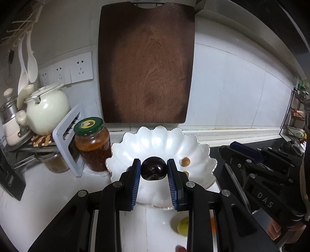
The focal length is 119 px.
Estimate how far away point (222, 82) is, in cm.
34.3
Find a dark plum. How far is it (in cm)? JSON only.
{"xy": [154, 171], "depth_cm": 11.7}
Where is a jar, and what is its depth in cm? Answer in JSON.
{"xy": [90, 143], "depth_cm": 26.0}
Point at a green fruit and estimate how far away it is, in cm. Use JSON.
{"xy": [183, 226], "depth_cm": 16.9}
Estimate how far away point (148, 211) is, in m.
0.23
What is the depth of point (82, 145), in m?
0.25
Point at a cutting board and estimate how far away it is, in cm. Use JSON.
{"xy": [145, 63], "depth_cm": 28.1}
